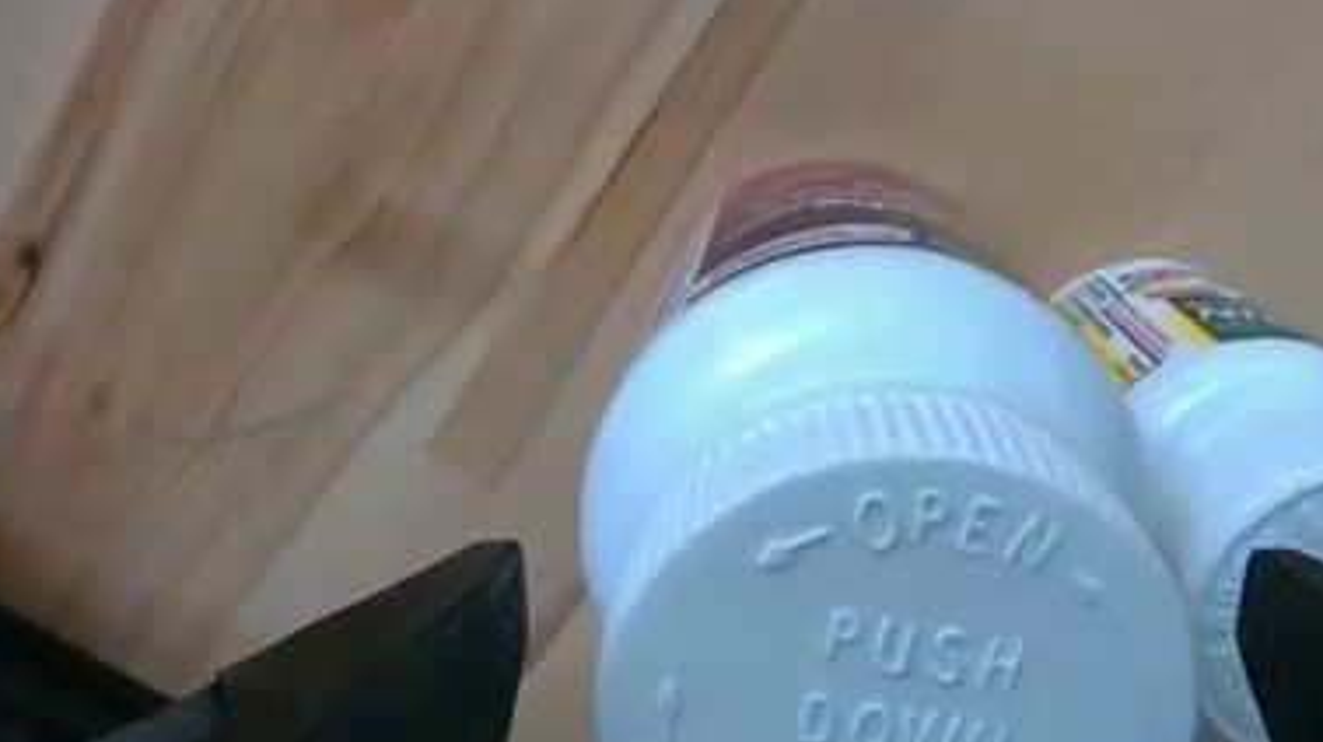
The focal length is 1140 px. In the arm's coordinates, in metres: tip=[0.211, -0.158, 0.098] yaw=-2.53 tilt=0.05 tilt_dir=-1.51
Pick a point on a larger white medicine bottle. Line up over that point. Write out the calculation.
Larger white medicine bottle: at (887, 656)
Where the gripper would land: (899, 555)
Error right in the picture ≈ -0.001 m
Error up in the picture ≈ -0.012 m
Picture right, in the arm's axes = (cos(yaw), sin(yaw)) = (cos(-2.53), sin(-2.53)) = (-0.819, -0.574)
Picture up, in the arm's axes = (-sin(yaw), cos(yaw)) = (0.574, -0.819)
Move = error right × picture right + error up × picture up = -0.001 × (-0.819, -0.574) + (-0.012) × (0.574, -0.819) = (-0.006, 0.010) m
Goal = tip + move = (0.211, -0.158) + (-0.006, 0.010) = (0.205, -0.148) m
Length of the move = √((-0.006)² + 0.010²) = 0.012 m
Lined up before moving (within 0.02 m)? 0.012 < 0.02, so yes
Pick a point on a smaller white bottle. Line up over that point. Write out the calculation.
Smaller white bottle: at (1307, 481)
Where the gripper would land: (899, 555)
Error right in the picture ≈ 0.060 m
Error up in the picture ≈ -0.007 m (measured parallel to the ground, though from here the point appears above the landing spot)
Picture right, in the arm's axes = (cos(yaw), sin(yaw)) = (cos(-2.53), sin(-2.53)) = (-0.819, -0.574)
Picture up, in the arm's axes = (-sin(yaw), cos(yaw)) = (0.574, -0.819)
Move = error right × picture right + error up × picture up = 0.060 × (-0.819, -0.574) + (-0.007) × (0.574, -0.819) = (-0.053, -0.029) m
Goal = tip + move = (0.211, -0.158) + (-0.053, -0.029) = (0.158, -0.187) m
Length of the move = √((-0.053)² + (-0.029)²) = 0.060 m
Lined up before moving (within 0.02 m)? 0.060 ≥ 0.02, so no
